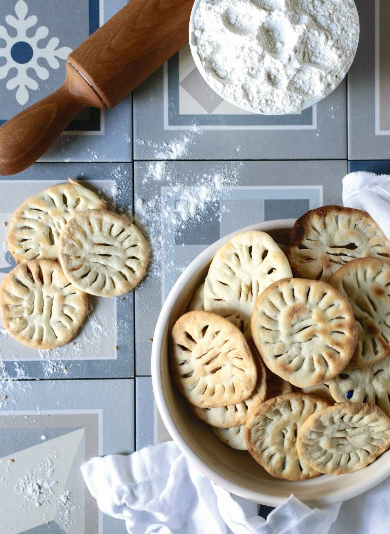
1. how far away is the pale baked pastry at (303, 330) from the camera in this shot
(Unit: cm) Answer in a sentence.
The z-distance from the camera to the pale baked pastry at (303, 330) is 77cm.
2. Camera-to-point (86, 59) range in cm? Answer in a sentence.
Seen from the camera, point (86, 59) lies at a depth of 82cm.
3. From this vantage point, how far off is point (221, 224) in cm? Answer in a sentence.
Looking through the camera, point (221, 224) is about 89cm away.
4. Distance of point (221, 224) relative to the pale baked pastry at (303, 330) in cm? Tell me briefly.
Straight-line distance, the pale baked pastry at (303, 330) to point (221, 224): 18cm.
